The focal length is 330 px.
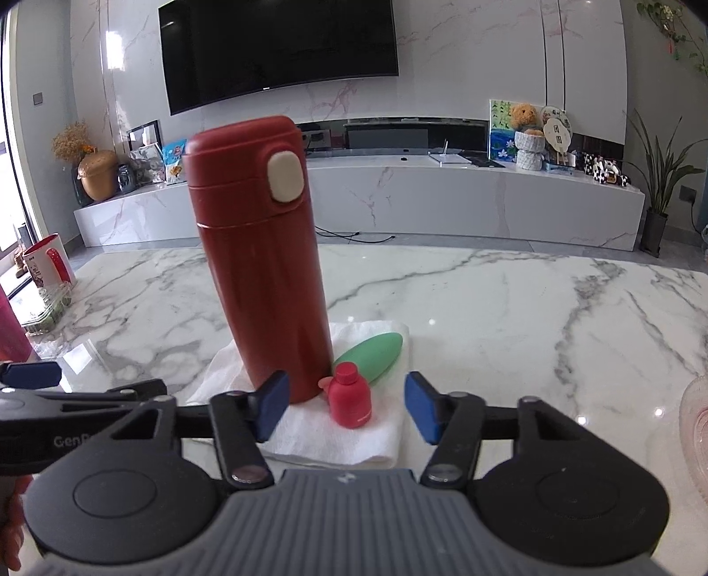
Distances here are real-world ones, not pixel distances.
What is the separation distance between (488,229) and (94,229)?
8.155ft

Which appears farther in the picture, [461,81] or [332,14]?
[461,81]

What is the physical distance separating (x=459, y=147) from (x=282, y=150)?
1564mm

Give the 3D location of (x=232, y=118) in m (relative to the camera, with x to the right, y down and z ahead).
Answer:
(-0.619, -0.964, 1.504)

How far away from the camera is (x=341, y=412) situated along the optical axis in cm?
19.5

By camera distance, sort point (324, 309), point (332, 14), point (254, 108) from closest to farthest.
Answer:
point (324, 309)
point (332, 14)
point (254, 108)

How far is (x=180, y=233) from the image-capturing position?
65.71 inches

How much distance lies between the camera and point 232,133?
13.2cm

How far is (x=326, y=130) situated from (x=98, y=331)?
147.1 cm

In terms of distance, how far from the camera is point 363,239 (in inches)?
56.84

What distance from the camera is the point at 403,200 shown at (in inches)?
53.38

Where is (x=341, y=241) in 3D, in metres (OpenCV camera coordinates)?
(-0.031, -0.251, 1.443)

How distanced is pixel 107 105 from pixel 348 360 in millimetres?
2516

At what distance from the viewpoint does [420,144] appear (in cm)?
146.4

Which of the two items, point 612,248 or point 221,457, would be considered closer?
point 221,457

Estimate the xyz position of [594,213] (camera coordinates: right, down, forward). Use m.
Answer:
(1.117, -0.388, 1.164)

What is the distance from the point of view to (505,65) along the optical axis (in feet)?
3.650

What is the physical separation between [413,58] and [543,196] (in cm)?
84.7

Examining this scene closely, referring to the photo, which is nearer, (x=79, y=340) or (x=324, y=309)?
(x=324, y=309)

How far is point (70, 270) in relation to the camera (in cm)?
41.2

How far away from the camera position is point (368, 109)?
4.545 ft

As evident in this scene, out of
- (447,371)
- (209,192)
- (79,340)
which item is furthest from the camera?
(79,340)

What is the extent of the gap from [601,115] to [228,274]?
1841 mm
